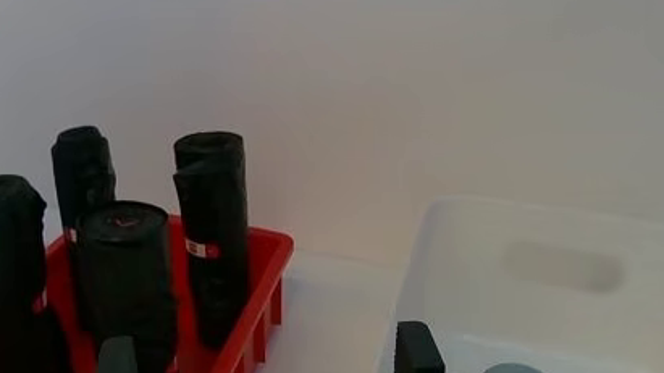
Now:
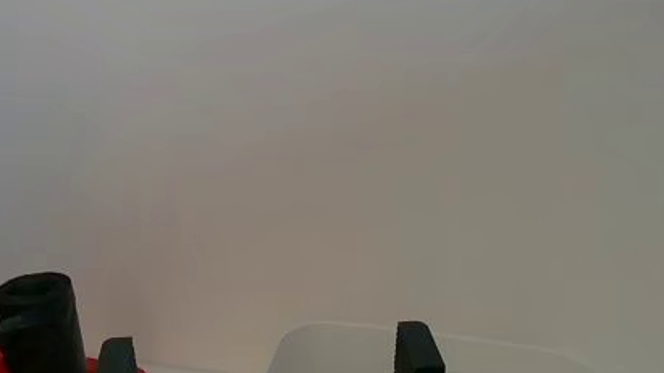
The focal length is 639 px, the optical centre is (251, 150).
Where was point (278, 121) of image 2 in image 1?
[428, 10]
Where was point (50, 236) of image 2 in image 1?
[193, 120]
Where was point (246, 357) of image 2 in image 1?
[371, 242]
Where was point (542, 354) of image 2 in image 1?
out of view
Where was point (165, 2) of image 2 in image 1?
out of view
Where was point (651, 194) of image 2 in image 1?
out of view
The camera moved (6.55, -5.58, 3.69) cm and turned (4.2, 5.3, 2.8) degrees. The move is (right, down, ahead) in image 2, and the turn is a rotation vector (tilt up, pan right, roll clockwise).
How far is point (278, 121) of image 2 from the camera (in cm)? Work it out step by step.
Match in image 1: (428, 10)
Lens distortion: small
Without the rotation = (428, 10) rotated by (-4.2, -5.3, -2.8) degrees = (358, 54)
Parallax in x = 358 − 278 = 80 px
Pixels from centre = 358 − 251 = 107 px
Depth = (focal length × move right − pixels from centre × move ahead) ÷ parallax = (639 × 6.55 − 107 × 3.69) ÷ 80 = (4185.45 − 394.83) ÷ 80 = 3790.62 ÷ 80 = 47.4 cm
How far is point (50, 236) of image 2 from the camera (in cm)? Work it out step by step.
Match in image 1: (193, 120)
Lens distortion: small
Without the rotation = (193, 120) rotated by (-4.2, -5.3, -2.8) degrees = (133, 171)
Parallax in x = 133 − 50 = 83 px
Pixels from centre = 133 − 251 = -118 px
Depth = (focal length × move right − pixels from centre × move ahead) ÷ parallax = (639 × 6.55 − (-118) × 3.69) ÷ 83 = (4185.45 − (-435.42)) ÷ 83 = 4620.87 ÷ 83 = 55.7 cm
